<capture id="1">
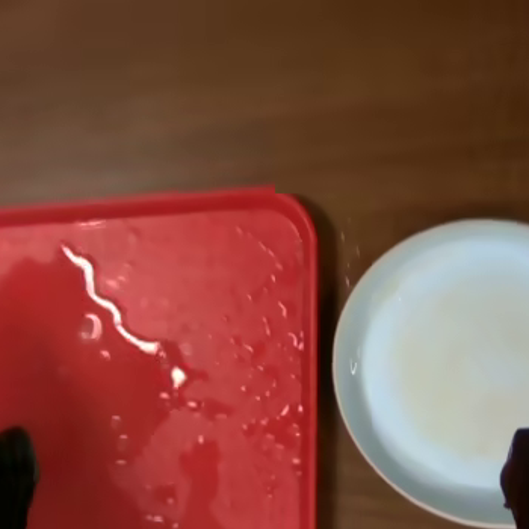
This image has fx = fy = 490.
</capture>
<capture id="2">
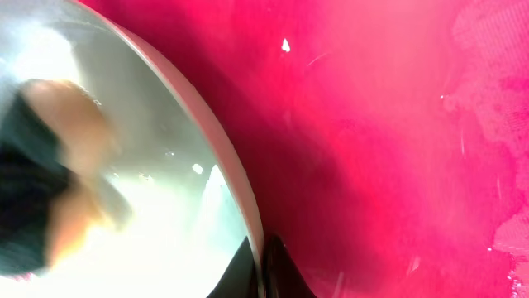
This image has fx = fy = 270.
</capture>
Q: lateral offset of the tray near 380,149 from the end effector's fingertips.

right by 1.3 in

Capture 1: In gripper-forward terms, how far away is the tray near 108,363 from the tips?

10.4 in

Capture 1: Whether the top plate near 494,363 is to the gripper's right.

yes

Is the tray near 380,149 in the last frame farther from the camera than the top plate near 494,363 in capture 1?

no

